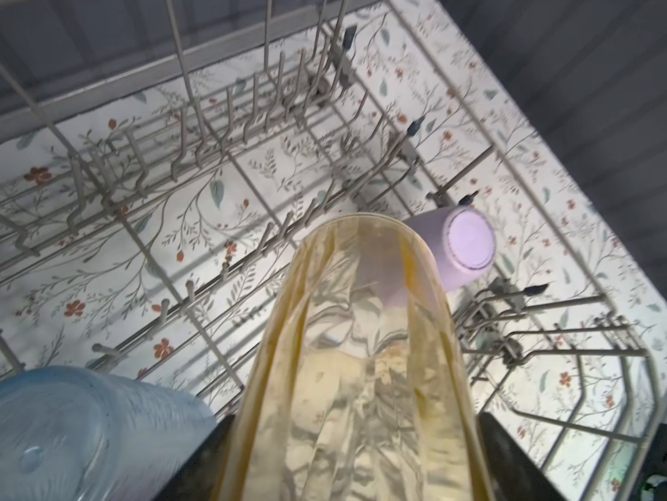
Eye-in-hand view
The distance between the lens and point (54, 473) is thirteen centimetres.
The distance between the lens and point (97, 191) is thirty-two centimetres.
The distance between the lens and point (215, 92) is thirty-eight centimetres.
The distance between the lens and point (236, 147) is thirty-seven centimetres.
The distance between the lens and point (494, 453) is seven centimetres.
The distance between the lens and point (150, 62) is thirty-seven centimetres.
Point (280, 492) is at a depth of six centimetres.
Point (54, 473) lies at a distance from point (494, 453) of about sixteen centimetres.
